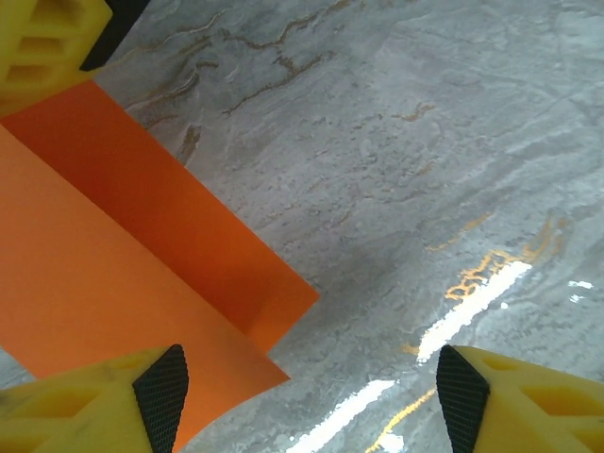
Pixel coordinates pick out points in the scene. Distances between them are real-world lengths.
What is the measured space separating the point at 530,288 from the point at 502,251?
18 mm

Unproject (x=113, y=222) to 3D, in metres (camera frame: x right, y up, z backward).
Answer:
(-0.074, 0.002, -0.142)

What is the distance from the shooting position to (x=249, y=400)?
0.142 metres

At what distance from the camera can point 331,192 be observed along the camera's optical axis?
0.465 ft

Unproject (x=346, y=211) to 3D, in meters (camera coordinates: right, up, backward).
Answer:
(0.015, 0.006, -0.141)

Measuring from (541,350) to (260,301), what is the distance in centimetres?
10.8

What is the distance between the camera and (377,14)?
14.2 centimetres

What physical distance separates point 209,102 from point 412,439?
0.151 meters

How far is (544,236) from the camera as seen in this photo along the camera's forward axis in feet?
0.456

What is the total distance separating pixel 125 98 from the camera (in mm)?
144

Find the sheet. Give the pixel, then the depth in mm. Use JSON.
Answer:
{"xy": [113, 265], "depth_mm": 141}

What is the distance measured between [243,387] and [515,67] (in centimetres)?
16.1

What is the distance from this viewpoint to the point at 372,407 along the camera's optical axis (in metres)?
0.140

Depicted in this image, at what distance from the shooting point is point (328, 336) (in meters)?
0.141

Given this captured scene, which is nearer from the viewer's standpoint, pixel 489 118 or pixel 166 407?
pixel 166 407

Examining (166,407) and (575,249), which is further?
(575,249)

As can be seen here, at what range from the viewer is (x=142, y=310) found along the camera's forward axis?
14.1 centimetres
